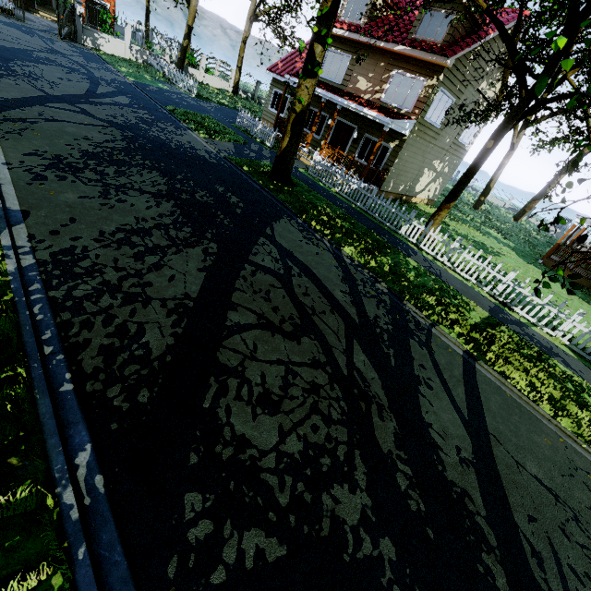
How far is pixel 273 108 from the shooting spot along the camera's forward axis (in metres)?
22.2

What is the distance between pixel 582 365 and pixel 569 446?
424 centimetres

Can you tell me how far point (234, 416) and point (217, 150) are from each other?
12009 mm

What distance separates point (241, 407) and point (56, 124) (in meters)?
10.0

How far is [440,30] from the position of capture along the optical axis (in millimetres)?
13109

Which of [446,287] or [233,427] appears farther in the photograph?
[446,287]

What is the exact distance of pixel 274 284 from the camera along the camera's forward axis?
595cm

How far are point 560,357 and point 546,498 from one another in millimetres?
5511

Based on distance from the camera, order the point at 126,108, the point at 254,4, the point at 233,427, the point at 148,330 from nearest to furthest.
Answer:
the point at 233,427
the point at 148,330
the point at 126,108
the point at 254,4

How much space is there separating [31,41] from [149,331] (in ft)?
76.5

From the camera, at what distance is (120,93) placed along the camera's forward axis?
14367mm

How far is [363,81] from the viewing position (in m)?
15.9

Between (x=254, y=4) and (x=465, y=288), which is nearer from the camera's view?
(x=465, y=288)

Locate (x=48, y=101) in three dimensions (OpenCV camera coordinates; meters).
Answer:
(-8.12, -6.39, 9.71)

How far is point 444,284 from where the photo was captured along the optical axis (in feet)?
30.0

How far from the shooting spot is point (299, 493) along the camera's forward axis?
3039mm

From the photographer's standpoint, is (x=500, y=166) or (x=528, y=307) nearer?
(x=528, y=307)

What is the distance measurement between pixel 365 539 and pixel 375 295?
16.7ft

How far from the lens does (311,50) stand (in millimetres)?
10047

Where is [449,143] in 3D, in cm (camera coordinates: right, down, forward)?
(917, -906, 1762)

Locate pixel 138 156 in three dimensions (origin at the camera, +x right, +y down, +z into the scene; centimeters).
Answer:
(-463, -412, 875)

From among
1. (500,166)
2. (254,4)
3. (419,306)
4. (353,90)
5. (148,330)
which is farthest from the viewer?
(500,166)

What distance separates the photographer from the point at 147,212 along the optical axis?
6367 mm
